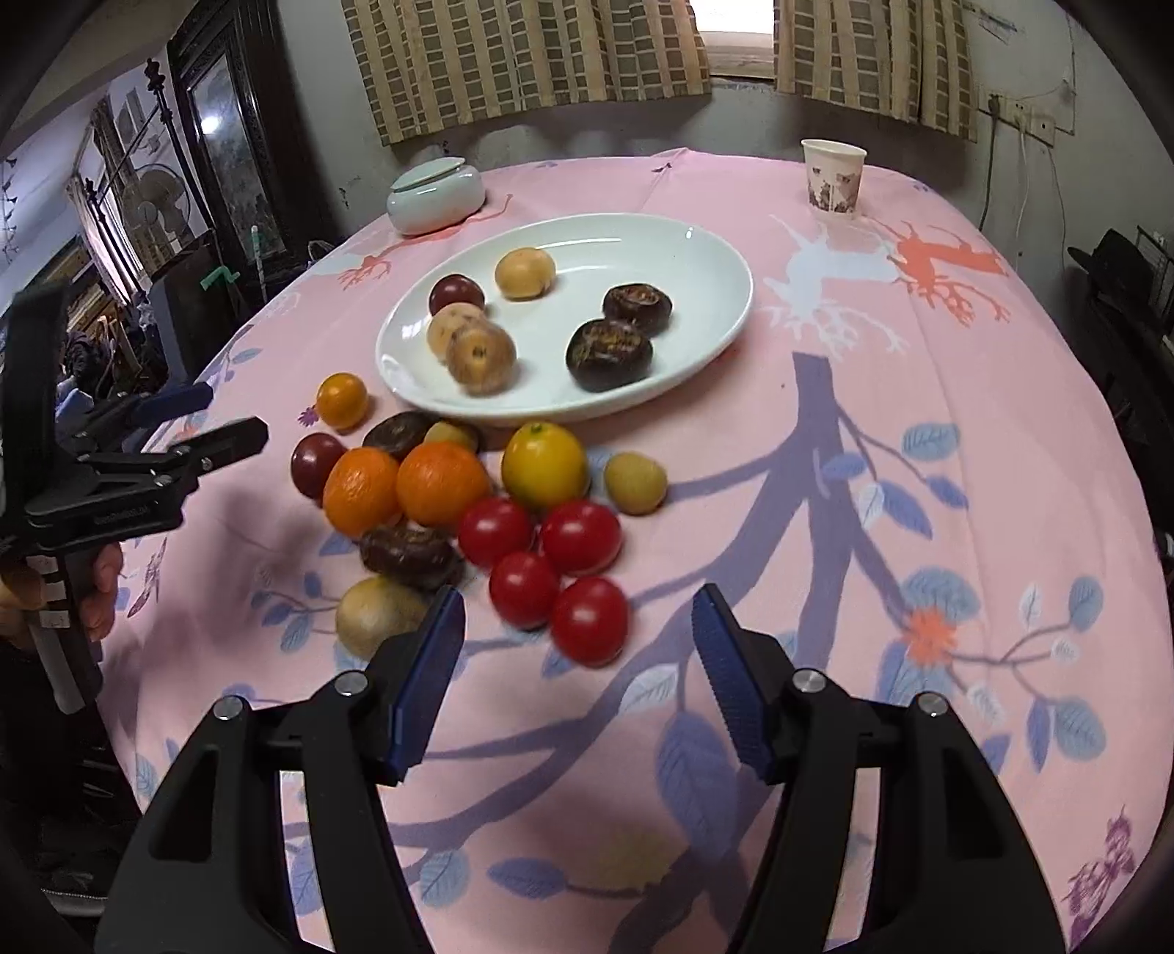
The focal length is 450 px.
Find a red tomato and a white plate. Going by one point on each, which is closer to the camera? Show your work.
Red tomato: pixel (588, 621), depth ≈ 14.9 cm
White plate: pixel (695, 266), depth ≈ 30.0 cm
Comparison: 14.9 < 30.0
Closer: red tomato
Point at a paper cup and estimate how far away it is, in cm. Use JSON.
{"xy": [833, 164], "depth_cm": 31.7}
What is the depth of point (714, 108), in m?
0.765
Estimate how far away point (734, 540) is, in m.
0.182
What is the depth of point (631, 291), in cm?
26.6
